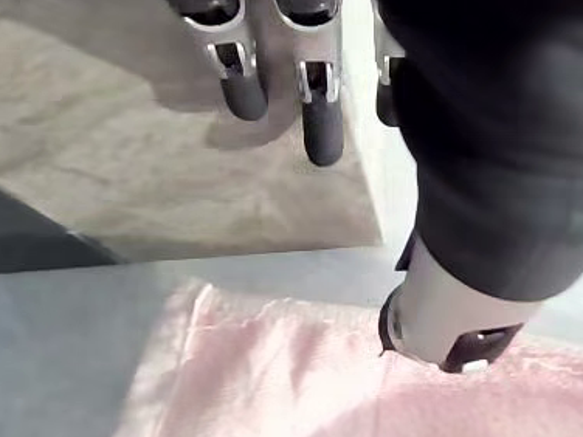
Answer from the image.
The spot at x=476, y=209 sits 7 centimeters from the camera.
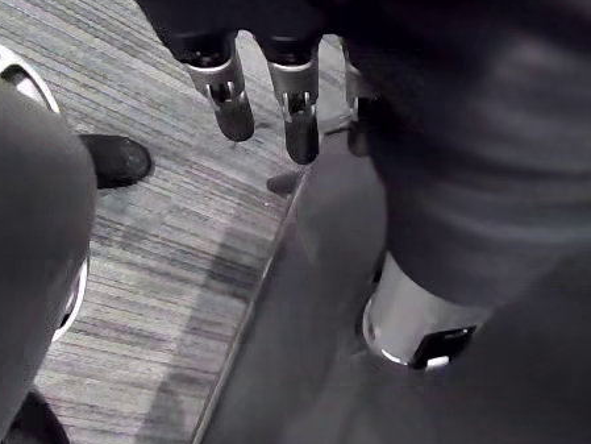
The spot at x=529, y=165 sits 6 centimeters from the camera.
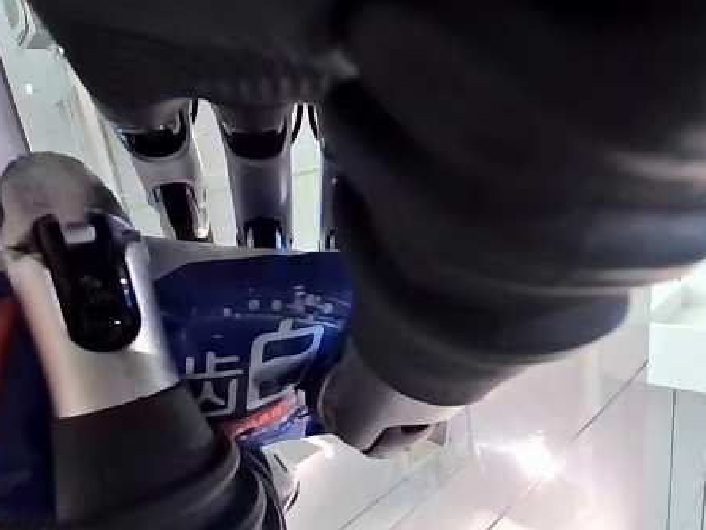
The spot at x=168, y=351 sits 7 centimeters from the camera.
